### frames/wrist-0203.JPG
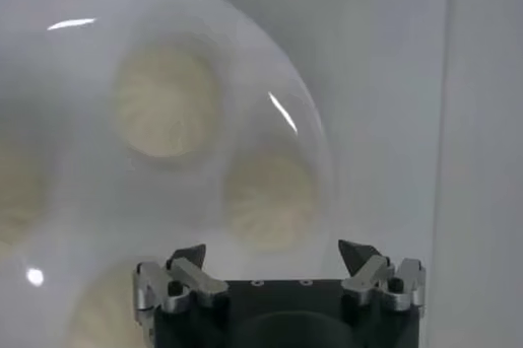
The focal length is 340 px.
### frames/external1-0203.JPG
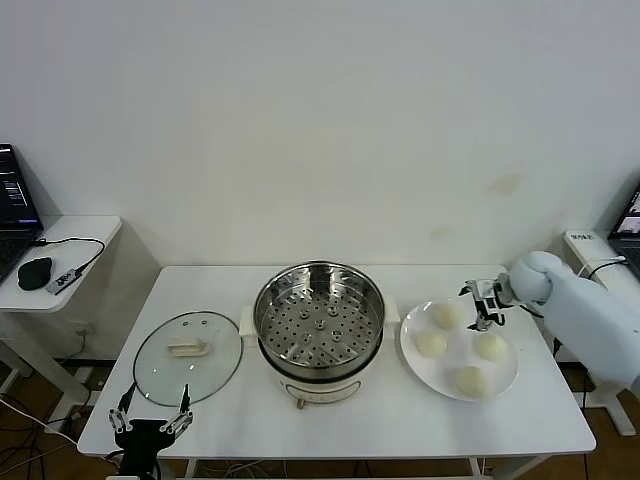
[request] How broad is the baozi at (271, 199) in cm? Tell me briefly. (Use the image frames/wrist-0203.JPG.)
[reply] About 8.3 cm.
